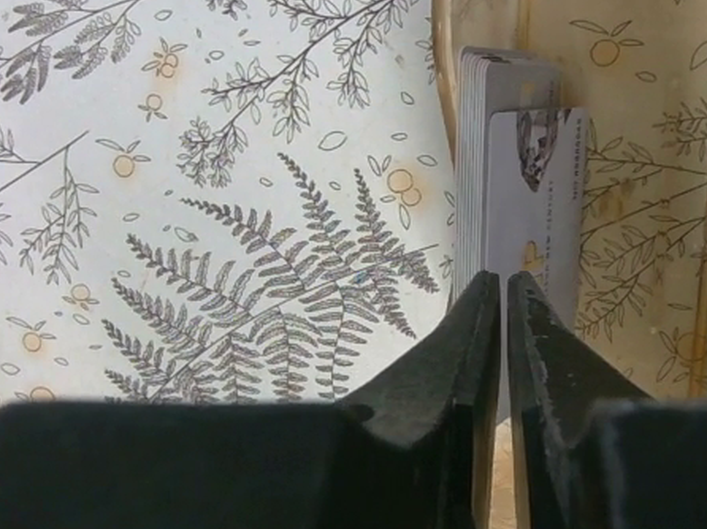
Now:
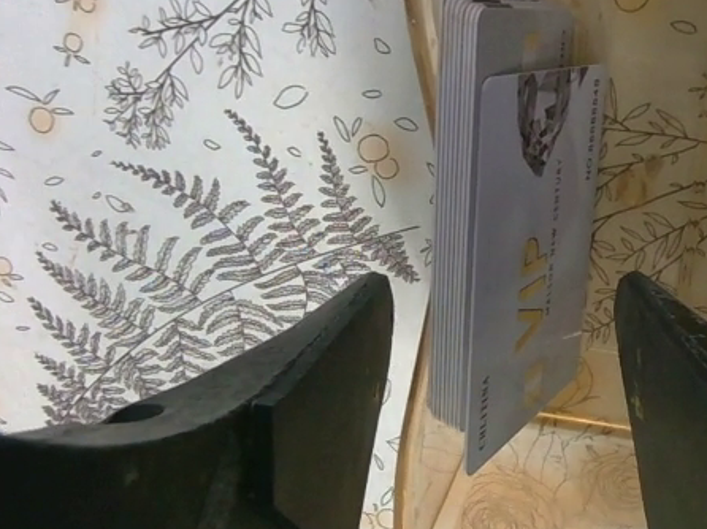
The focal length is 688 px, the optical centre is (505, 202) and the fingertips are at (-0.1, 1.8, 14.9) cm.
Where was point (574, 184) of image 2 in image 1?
[564, 201]
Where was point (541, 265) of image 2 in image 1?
[538, 264]
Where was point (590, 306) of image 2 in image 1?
[581, 306]
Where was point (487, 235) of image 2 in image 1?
[496, 234]
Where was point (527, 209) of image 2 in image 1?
[526, 220]
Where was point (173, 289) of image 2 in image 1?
[229, 306]
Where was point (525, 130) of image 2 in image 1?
[523, 155]
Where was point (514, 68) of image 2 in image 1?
[513, 108]
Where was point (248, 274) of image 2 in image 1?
[293, 291]
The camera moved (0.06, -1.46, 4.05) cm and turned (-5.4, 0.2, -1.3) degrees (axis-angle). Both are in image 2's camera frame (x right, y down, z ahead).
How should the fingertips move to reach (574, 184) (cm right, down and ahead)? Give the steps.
Match in image 1: (564, 201)
Lens distortion: small
Corrected for the turn = (564, 201) rotated by (5.4, -0.2, 1.3) degrees = (563, 137)
Parallax in y = 137 − 184 = -47 px
Pixels from centre = 137 − 202 = -65 px
Depth = (focal length × move down − pixels from centre × move ahead) ÷ parallax = (688 × (-1.46) − (-65) × 4.05) ÷ (-47) = (-1004.48 − (-263.25)) ÷ (-47) = -741.23 ÷ (-47) = 15.8 cm
Right of the camera = (x − centre x) × depth ÷ focal length = (574 − 505) × 15.8 ÷ 688 = 1.6 cm
Down from the camera = (y − centre y) × depth ÷ focal length = (184 − 202) × 15.8 ÷ 688 = -0.4 cm
Offset = (right, down, depth) − fingertips = (1.6, -0.4, 15.8) − (-0.1, 1.8, 14.9) = (1.7, -2.2, 0.9) cm
If I closed now, would that point be between the fingertips? no
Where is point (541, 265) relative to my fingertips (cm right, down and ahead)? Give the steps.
Match in image 1: (538, 264)
Lens distortion: small
Corrected for the turn = (538, 264) rotated by (5.4, -0.2, 1.3) degrees = (535, 200)
Parallax in y = 200 − 265 = -65 px
Pixels from centre = 200 − 202 = -2 px
Depth = (focal length × move down − pixels from centre × move ahead) ÷ parallax = (688 × (-1.46) − (-2) × 4.05) ÷ (-65) = (-1004.48 − (-8.1)) ÷ (-65) = -996.38 ÷ (-65) = 15.3 cm
Right of the camera = (x − centre x) × depth ÷ focal length = (541 − 505) × 15.3 ÷ 688 = 0.8 cm
Down from the camera = (y − centre y) × depth ÷ focal length = (265 − 202) × 15.3 ÷ 688 = 1.4 cm
Offset = (right, down, depth) − fingertips = (0.8, 1.4, 15.3) − (-0.1, 1.8, 14.9) = (0.9, -0.4, 0.4) cm
If I closed now, would that point be between the fingertips? maybe
